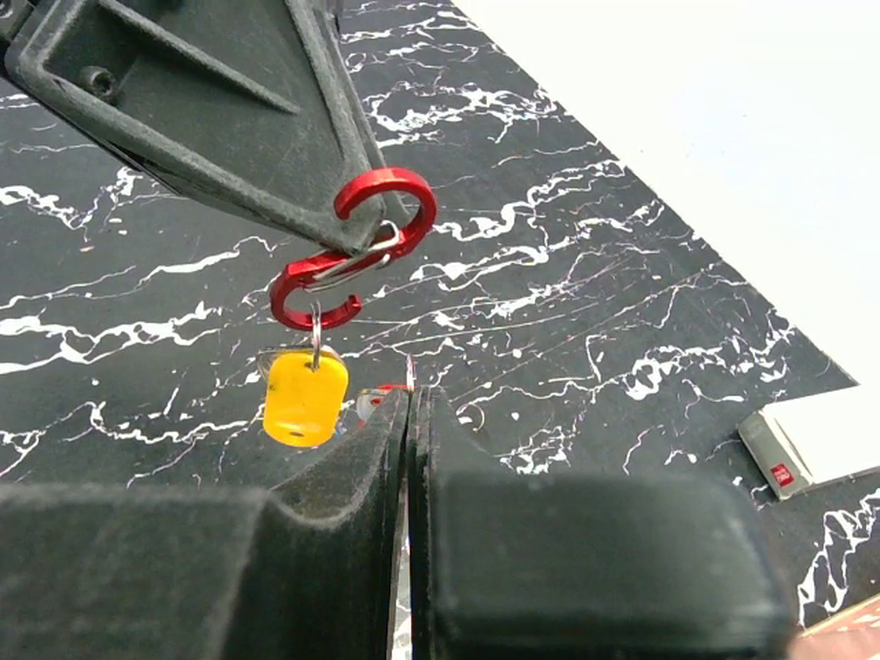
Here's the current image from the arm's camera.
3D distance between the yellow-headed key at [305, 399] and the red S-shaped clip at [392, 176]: 2.8 in.
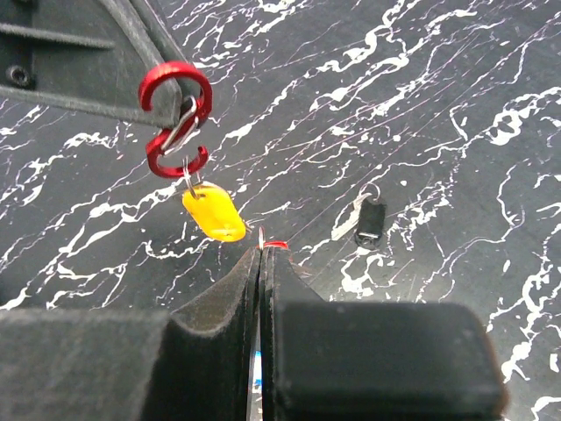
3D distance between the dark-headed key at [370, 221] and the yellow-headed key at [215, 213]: 6.7 in.
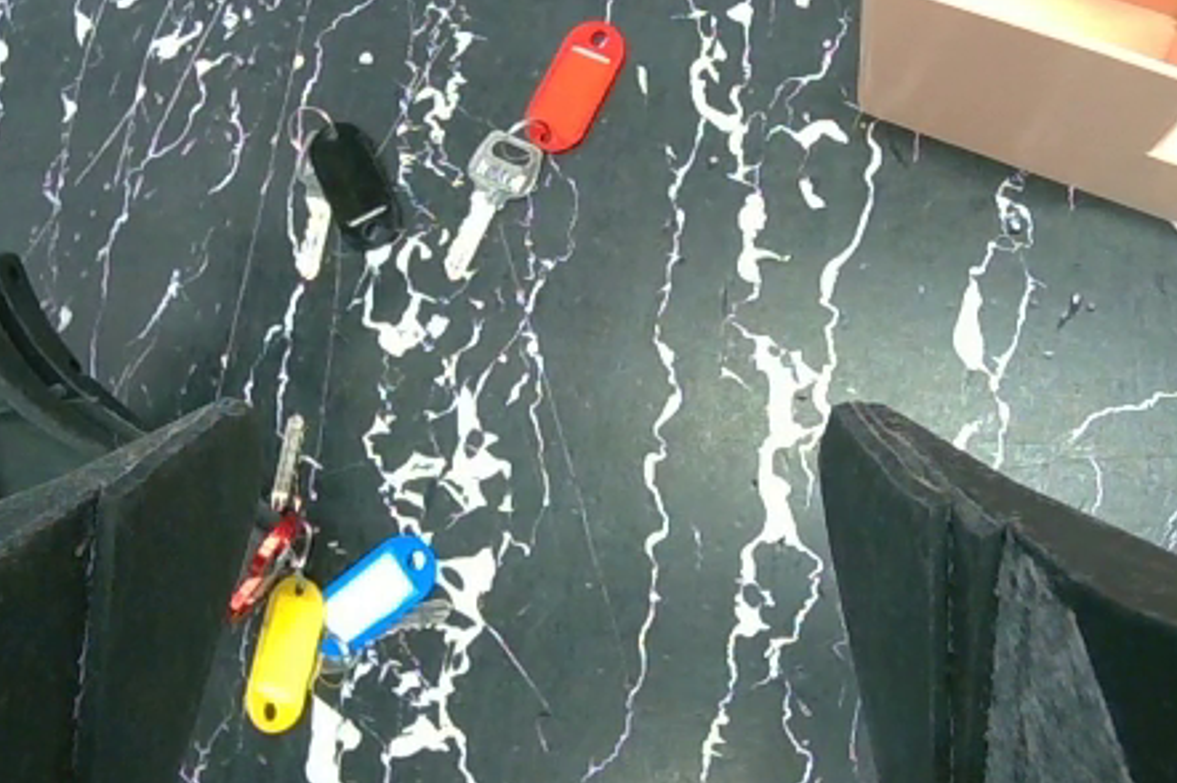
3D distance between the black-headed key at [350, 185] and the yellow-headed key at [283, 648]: 6.1 in.
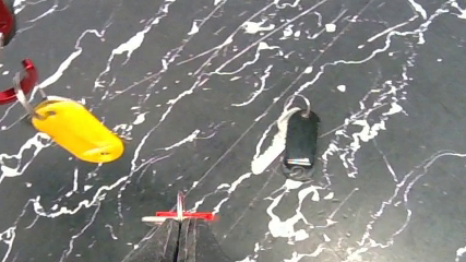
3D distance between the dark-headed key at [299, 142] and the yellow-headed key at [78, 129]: 6.2 in.
